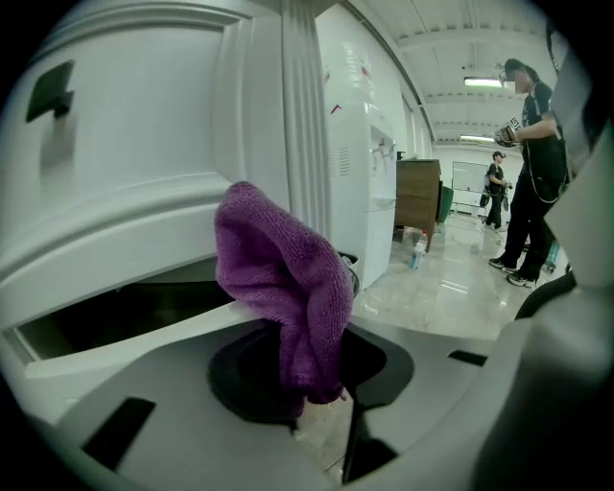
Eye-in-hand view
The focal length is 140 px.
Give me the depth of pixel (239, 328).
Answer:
It's 6.7 cm away.
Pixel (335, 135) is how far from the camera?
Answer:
Somewhere near 53.5 cm.
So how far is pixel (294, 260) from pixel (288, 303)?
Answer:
2.5 cm or so.
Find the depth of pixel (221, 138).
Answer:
It's roughly 6.8 cm from the lens.
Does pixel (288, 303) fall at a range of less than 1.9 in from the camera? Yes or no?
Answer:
No.
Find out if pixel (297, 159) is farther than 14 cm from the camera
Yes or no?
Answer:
No.
